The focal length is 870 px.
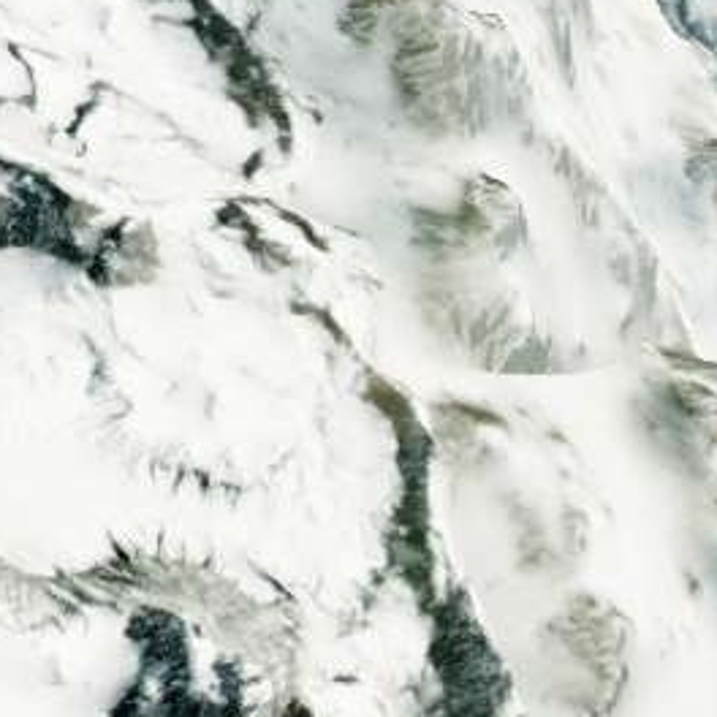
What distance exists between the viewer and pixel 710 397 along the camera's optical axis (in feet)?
21.7

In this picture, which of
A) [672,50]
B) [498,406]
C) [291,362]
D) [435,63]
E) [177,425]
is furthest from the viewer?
[672,50]

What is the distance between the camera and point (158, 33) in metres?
4.75

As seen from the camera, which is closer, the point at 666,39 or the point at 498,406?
the point at 498,406

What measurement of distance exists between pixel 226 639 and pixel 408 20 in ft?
13.4

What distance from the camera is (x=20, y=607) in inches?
117

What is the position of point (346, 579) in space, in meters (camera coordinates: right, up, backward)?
(-0.03, -1.02, -4.07)

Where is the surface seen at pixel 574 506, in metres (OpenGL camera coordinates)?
(1.29, -0.87, -4.98)

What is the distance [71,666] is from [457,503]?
221 centimetres

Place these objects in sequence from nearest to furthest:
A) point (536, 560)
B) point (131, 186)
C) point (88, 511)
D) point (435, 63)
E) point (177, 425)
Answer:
1. point (88, 511)
2. point (177, 425)
3. point (131, 186)
4. point (536, 560)
5. point (435, 63)

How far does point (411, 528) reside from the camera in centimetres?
438

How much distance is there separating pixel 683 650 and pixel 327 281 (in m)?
3.15

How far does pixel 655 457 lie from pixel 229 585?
372 centimetres

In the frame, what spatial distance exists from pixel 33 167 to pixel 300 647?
2.17 metres

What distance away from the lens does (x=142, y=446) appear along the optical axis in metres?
3.64

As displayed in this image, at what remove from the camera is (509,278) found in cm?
552

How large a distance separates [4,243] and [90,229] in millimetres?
325

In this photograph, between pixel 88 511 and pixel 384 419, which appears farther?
pixel 384 419

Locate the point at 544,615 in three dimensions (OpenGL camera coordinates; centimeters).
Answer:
(103, -140, -462)

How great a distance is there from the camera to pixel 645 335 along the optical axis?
7.19 metres

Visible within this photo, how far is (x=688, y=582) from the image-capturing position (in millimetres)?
5559

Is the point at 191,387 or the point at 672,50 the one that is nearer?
the point at 191,387

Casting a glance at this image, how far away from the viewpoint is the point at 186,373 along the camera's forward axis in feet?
12.8
